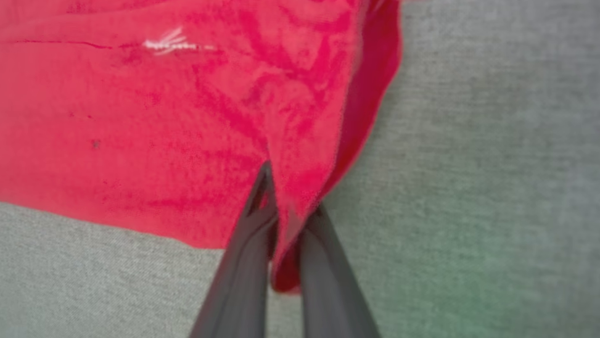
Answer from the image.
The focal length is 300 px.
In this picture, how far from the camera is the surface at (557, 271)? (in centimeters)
8.5 centimeters
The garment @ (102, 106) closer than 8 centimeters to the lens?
no
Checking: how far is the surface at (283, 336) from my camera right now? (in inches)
4.3 inches
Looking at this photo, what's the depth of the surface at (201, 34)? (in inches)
4.0 inches
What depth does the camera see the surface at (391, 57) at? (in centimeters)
8.8 centimeters
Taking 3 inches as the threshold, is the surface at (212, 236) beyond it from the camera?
yes
